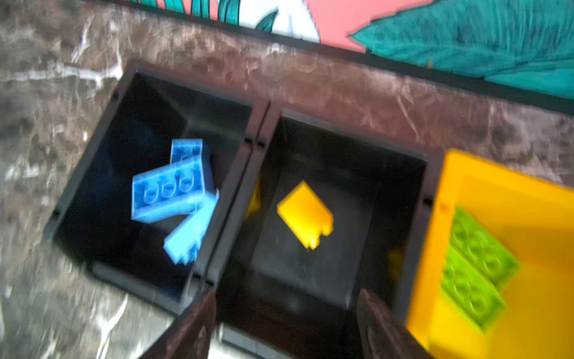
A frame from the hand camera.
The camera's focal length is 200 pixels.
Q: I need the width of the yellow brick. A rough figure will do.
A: 0.04 m.
